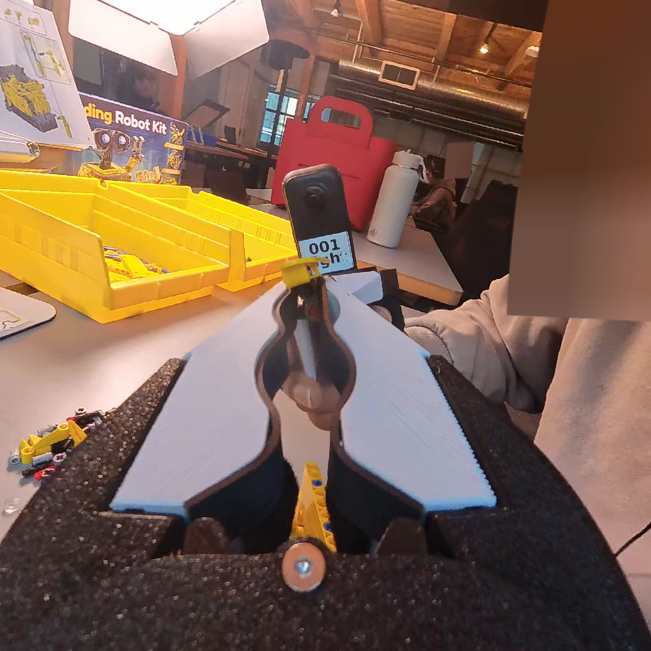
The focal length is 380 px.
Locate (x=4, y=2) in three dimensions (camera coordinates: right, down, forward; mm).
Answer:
(-287, -289, 336)

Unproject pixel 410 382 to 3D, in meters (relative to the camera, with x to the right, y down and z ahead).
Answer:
(0.020, 0.013, 0.090)

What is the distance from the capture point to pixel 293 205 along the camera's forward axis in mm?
289

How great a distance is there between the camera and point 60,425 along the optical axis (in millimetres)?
259

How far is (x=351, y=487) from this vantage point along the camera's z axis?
0.237ft

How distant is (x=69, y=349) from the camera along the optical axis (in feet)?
1.191

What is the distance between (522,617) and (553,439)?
1.021ft

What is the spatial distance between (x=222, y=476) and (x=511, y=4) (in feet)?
15.267

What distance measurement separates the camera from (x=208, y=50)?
66.9 centimetres

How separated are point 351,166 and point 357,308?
108.0 centimetres

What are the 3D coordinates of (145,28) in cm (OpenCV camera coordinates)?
(-31.4, -51.8, 66.4)

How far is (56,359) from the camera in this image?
1.124ft

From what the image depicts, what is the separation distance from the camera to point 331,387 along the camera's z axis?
0.247 metres

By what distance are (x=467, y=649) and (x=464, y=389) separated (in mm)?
51

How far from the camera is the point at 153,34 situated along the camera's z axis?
675 millimetres

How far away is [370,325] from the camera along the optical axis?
109 mm

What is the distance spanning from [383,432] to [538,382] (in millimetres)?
405

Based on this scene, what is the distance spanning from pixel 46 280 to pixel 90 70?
42.2cm
